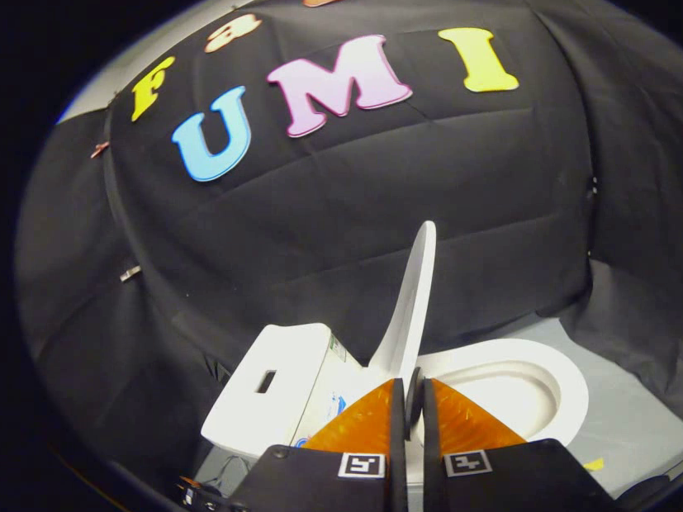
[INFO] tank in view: true
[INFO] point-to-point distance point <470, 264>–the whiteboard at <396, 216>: no whiteboard in view
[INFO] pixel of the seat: <536, 378>
